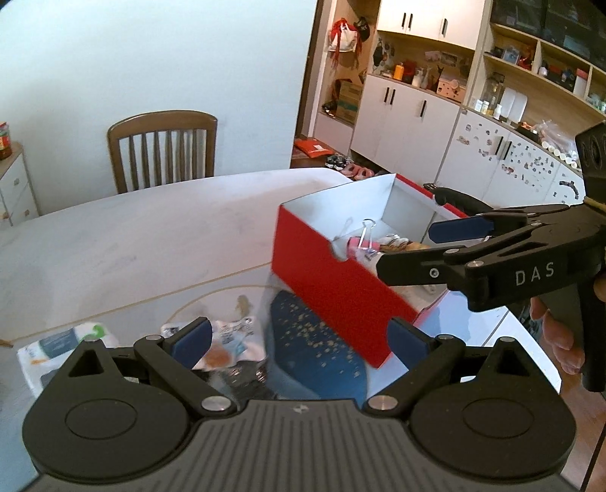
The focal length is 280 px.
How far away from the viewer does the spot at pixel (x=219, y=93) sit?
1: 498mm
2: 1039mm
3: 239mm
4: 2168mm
2
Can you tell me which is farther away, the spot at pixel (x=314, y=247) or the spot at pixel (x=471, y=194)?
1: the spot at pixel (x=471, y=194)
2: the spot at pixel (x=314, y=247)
1
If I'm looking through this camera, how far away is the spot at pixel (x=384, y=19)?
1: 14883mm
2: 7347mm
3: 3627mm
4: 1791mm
4
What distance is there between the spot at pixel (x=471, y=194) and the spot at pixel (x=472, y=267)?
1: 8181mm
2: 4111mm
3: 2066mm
3
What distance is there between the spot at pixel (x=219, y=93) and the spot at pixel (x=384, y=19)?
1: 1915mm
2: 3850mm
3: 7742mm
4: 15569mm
1
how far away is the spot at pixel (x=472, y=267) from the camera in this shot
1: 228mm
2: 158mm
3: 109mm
3
